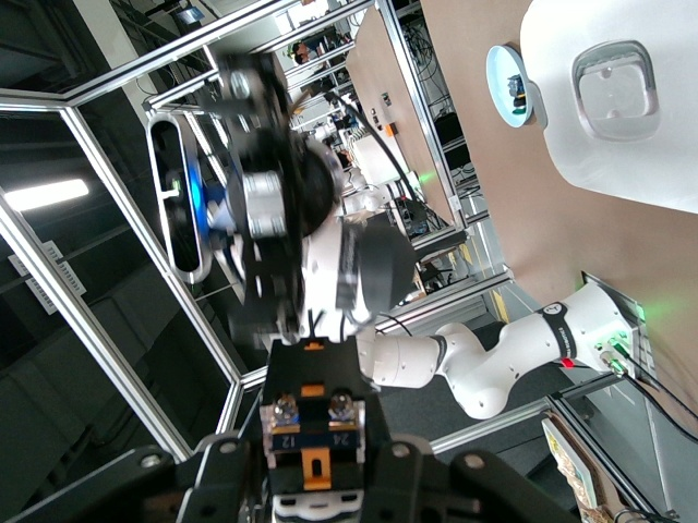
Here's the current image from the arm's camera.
Prompt: I need to know: is the orange switch @ <312, 482> nearer the camera than pixel <203, 37> is?
Response: Yes

Prompt: I need to know: is pixel <197, 494> nearer the camera than pixel <560, 235> is?
Response: Yes

Prompt: I need to know: is pixel <495, 374> nearer the camera than pixel <633, 153> is?
Response: No

Prompt: I need to know: is pixel <514, 276> nearer the camera than pixel <395, 361> is?
Response: No

Prompt: I want to know how far pixel <633, 153> is from the orange switch @ <312, 482>.
Response: Roughly 46.1 centimeters

